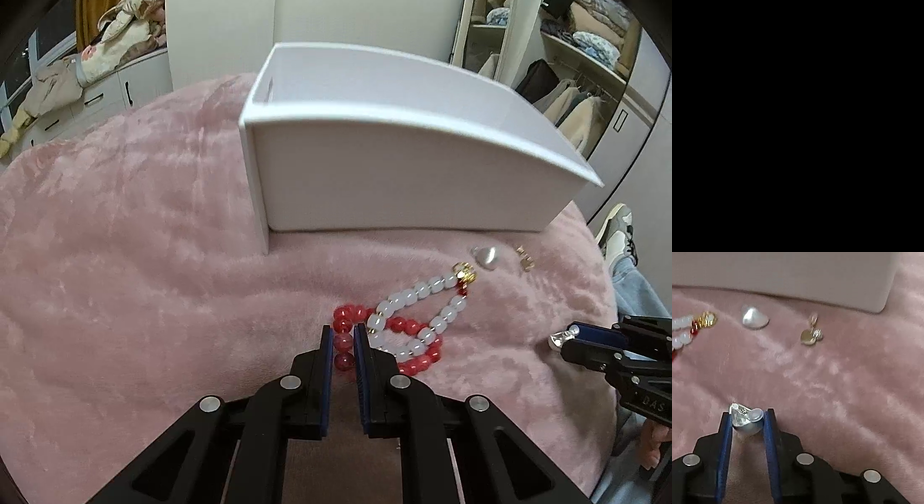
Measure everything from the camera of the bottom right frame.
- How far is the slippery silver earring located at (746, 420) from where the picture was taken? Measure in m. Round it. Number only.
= 0.12
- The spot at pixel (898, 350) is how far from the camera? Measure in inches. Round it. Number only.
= 6
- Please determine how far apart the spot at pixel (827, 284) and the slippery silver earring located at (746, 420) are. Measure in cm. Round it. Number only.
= 12
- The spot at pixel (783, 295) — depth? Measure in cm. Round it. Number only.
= 19
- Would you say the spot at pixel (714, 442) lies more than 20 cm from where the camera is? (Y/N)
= N.
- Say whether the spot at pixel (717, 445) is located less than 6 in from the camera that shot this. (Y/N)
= Y.
